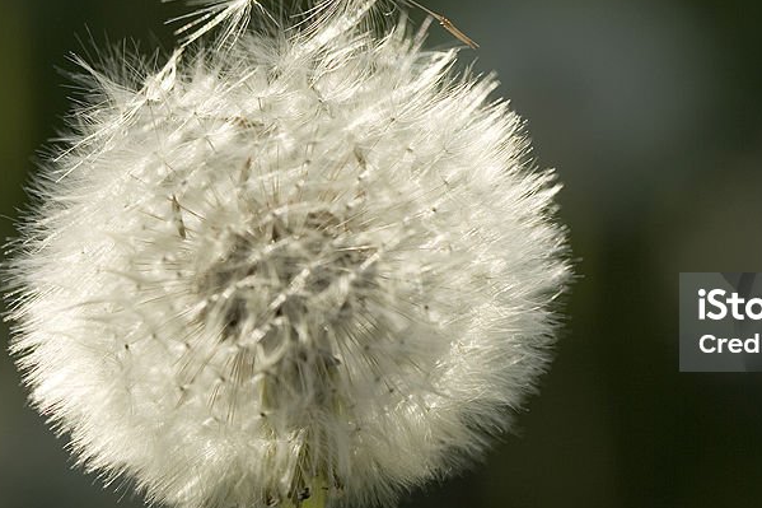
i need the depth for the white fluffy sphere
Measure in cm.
13.9 centimetres
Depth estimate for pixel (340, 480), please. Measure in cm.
13.9 centimetres
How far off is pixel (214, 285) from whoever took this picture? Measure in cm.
13.9 centimetres
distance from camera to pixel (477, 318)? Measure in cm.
14.4 centimetres
